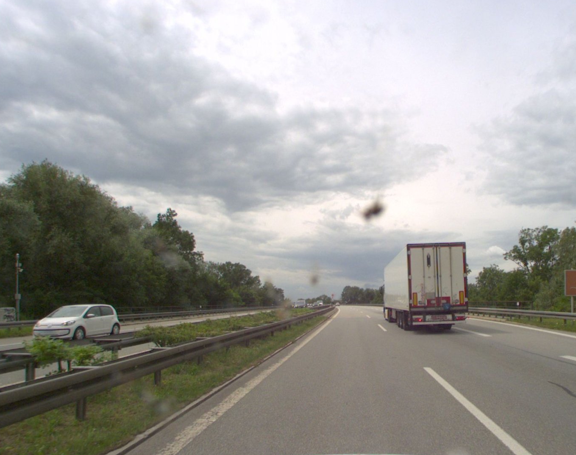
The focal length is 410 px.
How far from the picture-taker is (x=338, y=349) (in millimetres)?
13525

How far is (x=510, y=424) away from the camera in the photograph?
4.44 meters

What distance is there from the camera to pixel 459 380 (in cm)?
727

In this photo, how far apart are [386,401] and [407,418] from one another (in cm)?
104

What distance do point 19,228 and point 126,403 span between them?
97.6 ft

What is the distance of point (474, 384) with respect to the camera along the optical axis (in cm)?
685

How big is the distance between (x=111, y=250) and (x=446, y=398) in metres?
37.2

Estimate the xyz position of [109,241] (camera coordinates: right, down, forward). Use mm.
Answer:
(-15899, 1598, 40790)

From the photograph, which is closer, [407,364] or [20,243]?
[407,364]

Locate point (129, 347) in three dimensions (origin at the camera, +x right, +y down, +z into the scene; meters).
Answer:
(-3.33, 2.59, 9.12)

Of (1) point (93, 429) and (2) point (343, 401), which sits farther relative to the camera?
(2) point (343, 401)

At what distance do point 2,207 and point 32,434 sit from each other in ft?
101

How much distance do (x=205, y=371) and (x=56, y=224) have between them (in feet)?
114

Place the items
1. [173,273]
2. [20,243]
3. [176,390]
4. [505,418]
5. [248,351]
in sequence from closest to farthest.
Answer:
[505,418] < [176,390] < [248,351] < [20,243] < [173,273]

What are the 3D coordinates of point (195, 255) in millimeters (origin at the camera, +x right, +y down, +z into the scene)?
(-17090, 5676, 82605)

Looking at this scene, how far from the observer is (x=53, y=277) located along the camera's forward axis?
129 feet

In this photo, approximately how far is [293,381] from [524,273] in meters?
75.9

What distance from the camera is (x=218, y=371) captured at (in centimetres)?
893

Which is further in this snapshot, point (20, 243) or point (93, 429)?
point (20, 243)

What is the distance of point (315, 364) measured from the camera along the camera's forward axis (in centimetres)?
1022

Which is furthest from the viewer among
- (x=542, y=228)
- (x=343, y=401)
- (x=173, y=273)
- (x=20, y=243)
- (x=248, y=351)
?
(x=542, y=228)

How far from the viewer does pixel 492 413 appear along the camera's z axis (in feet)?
16.4

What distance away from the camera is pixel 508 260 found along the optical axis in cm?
7352
